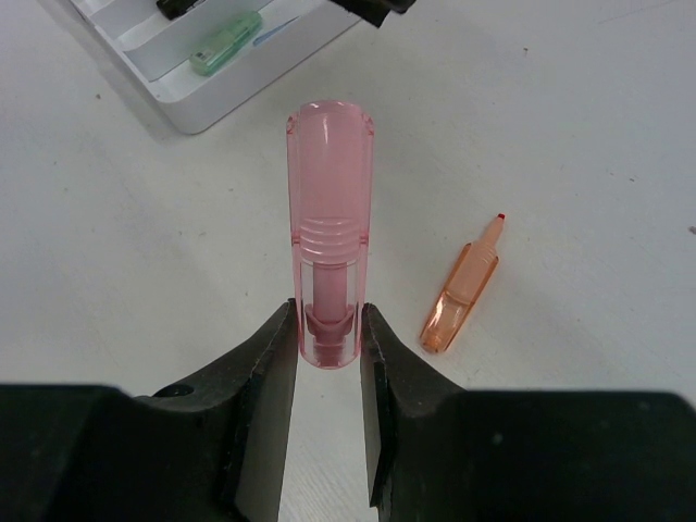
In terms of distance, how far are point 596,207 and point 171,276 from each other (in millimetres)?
336

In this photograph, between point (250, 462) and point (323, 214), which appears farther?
point (323, 214)

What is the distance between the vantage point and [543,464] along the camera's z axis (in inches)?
1.21

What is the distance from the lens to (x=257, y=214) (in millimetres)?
350

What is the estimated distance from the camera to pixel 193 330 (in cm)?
32.1

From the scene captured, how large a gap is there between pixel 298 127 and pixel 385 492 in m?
0.099

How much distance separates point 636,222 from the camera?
12.44 inches

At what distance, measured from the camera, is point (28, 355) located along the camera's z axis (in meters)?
0.327

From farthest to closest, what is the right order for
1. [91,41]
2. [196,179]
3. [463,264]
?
[91,41], [196,179], [463,264]

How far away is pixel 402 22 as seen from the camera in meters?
0.410

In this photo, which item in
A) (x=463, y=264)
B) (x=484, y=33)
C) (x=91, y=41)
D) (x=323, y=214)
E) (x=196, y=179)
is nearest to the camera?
(x=323, y=214)

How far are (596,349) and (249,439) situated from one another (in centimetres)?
28.6

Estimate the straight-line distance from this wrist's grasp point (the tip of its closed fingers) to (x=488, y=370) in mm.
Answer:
182

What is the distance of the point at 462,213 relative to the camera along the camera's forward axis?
0.332 meters

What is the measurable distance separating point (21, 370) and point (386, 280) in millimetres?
288

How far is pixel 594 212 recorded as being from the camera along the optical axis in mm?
322

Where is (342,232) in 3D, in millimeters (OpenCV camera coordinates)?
(-2, -11, 131)

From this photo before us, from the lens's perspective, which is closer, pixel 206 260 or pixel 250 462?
pixel 250 462

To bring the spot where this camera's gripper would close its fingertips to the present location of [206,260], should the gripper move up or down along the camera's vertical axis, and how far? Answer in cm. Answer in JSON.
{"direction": "up", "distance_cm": 2.2}

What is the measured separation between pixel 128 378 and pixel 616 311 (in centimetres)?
35.3

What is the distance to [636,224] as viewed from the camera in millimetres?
315

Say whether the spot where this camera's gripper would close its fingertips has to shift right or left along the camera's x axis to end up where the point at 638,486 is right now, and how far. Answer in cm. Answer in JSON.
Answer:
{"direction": "right", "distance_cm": 2.7}

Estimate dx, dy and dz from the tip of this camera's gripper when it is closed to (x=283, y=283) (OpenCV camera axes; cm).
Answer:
(-4.4, -0.4, 17.7)

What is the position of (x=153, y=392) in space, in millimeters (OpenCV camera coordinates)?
(-141, 90, 307)

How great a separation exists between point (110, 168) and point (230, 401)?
38.8 centimetres

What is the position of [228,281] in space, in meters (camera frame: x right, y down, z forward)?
(-0.093, 0.011, 0.332)
